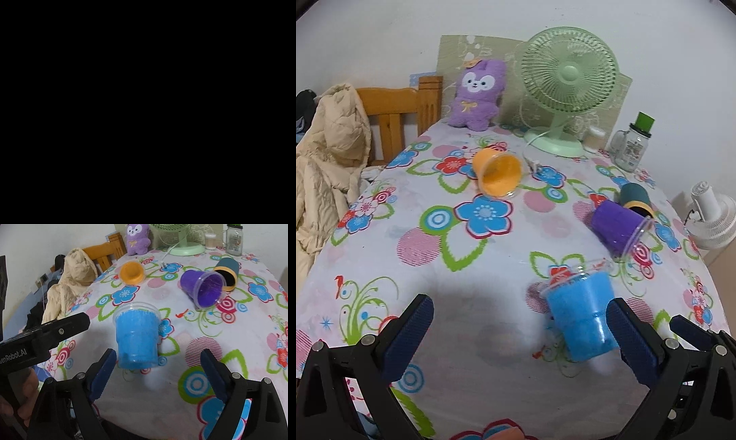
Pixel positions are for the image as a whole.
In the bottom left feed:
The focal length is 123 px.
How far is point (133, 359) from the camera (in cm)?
13.3
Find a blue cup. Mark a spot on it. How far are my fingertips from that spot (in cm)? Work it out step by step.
Where the fingertips would meet: pixel (158, 351), depth ~ 12.9 cm
Blue cup: pixel (137, 337), depth ~ 14.3 cm
Ahead = object depth - fingertip depth = 14.3 - 12.9 = 1.4 cm
Right of the fingertips ~ -2.6 cm
Down from the fingertips ~ -1.4 cm
Distance = sqrt(ahead**2 + right**2 + down**2) = sqrt(1.4**2 + (-2.6)**2 + (-1.4)**2) = 3.3 cm
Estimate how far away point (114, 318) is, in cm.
17.3
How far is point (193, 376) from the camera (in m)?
0.151
